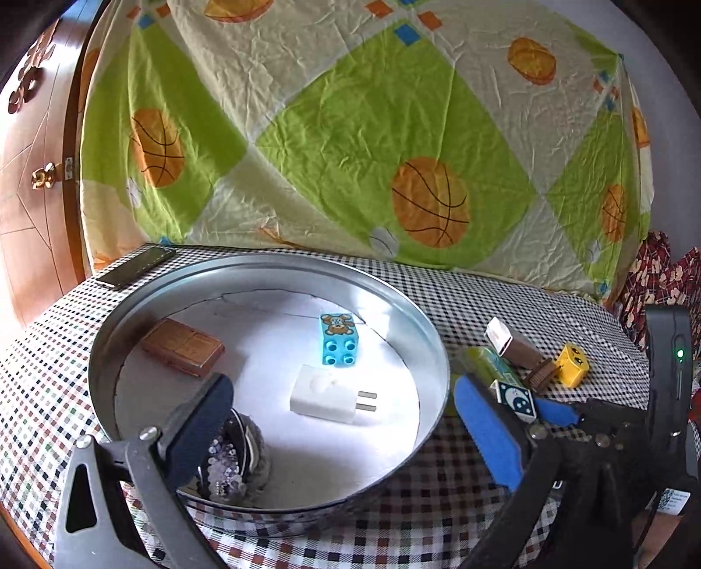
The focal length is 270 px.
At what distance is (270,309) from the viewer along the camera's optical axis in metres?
0.296

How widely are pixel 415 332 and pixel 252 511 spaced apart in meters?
0.186

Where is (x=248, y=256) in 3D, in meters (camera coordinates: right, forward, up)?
(-0.106, 0.286, 0.048)

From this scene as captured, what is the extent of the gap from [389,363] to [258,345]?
0.126 m

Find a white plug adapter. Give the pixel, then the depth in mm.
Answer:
[327, 394], 179 mm

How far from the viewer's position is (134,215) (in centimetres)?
40.9

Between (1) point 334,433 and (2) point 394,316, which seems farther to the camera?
(2) point 394,316

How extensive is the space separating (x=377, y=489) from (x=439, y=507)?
7.2 cm

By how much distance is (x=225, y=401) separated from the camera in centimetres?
9.5

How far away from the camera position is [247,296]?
30.0 cm

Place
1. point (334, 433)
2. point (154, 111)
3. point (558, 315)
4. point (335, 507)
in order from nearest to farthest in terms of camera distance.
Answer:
point (335, 507)
point (334, 433)
point (154, 111)
point (558, 315)

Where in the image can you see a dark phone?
(136, 267)

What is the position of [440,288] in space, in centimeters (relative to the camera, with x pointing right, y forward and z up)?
(16.5, 43.1, 1.9)

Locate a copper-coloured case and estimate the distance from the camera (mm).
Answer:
(184, 352), 194 mm

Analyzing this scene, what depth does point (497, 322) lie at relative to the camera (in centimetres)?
26.0

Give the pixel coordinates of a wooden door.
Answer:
[31,184]

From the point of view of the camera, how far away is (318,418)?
0.185 metres

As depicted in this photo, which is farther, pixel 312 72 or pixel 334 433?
pixel 312 72

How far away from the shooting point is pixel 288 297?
309 mm

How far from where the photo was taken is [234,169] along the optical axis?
39.6 centimetres

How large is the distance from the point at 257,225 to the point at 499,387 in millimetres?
438
